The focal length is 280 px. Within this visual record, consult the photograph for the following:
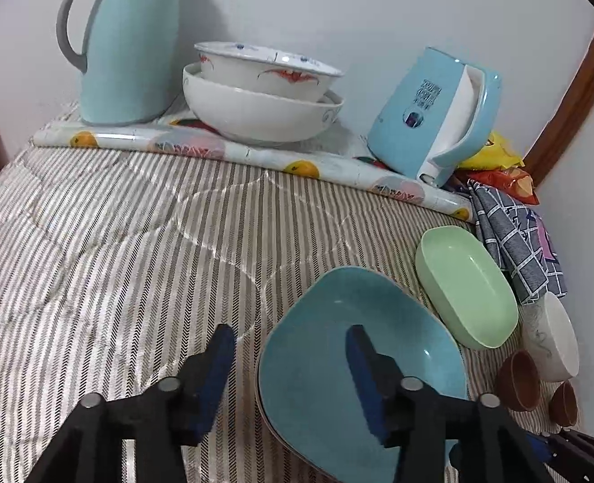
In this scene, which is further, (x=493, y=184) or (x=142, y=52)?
(x=493, y=184)

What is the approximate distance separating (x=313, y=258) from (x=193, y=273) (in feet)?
0.319

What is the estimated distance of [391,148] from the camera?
355 millimetres

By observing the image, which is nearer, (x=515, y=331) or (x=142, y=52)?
(x=142, y=52)

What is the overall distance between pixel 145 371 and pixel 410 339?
18.4 centimetres

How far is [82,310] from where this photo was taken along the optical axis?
0.450ft

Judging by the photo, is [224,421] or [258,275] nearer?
[224,421]

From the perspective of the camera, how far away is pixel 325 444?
125 millimetres

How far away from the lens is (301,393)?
143 mm

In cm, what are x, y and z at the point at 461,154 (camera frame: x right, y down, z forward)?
(19.7, -10.8, 27.8)

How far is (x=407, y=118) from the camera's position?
32.3cm

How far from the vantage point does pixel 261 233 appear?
228 millimetres

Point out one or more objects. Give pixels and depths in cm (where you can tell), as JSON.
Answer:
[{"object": "light blue electric kettle", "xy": [439, 119], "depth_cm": 29.9}, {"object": "grey-and-white striped quilted cloth", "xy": [92, 241], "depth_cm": 17.0}, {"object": "grey handle", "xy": [64, 20]}, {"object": "fruit-printed mat", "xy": [250, 153], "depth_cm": 26.5}]

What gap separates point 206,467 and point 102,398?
8.8cm

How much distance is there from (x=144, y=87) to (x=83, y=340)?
273 millimetres

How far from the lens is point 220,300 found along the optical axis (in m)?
0.178

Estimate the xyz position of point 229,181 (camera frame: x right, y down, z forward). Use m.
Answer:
(-0.065, -0.059, 0.257)

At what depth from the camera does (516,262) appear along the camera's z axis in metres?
0.281
